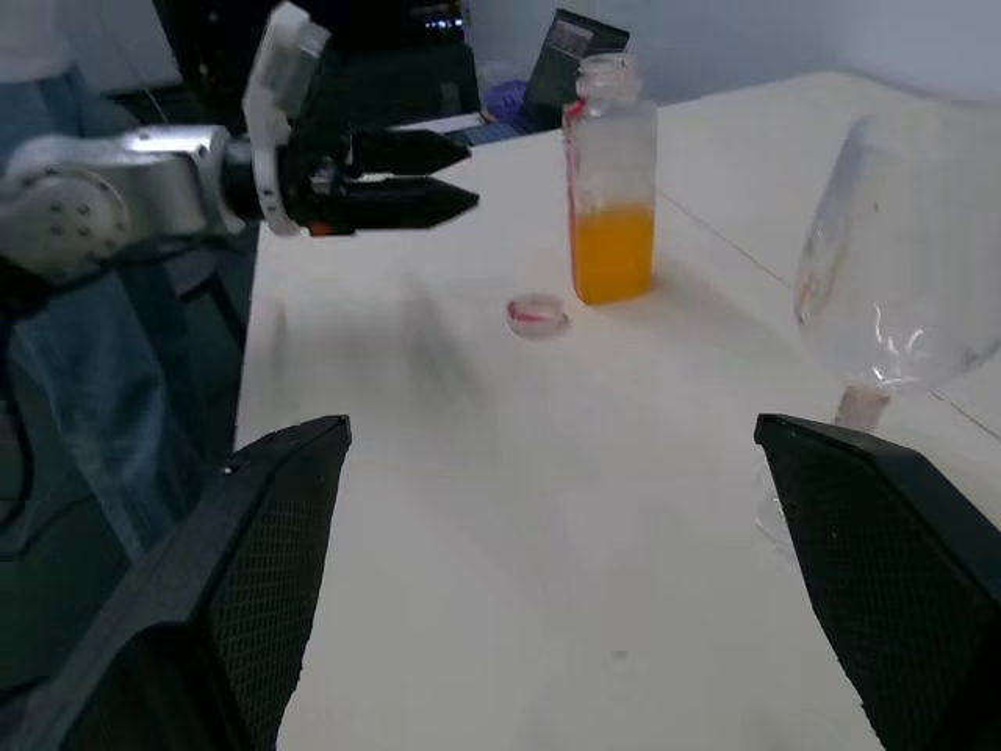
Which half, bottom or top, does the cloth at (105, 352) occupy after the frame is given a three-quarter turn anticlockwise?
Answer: top
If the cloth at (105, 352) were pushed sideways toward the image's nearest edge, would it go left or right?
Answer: left
